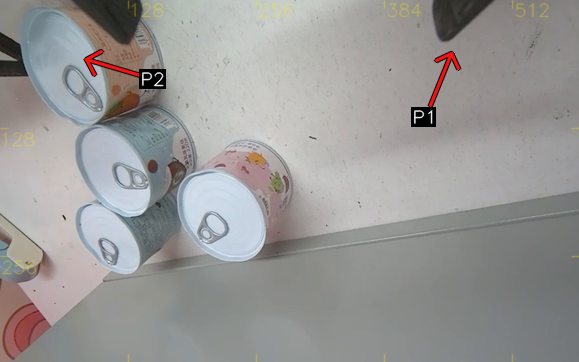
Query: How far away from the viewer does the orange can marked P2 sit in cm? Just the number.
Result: 22.8
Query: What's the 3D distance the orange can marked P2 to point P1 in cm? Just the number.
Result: 24.1
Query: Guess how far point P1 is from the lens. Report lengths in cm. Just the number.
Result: 20.6
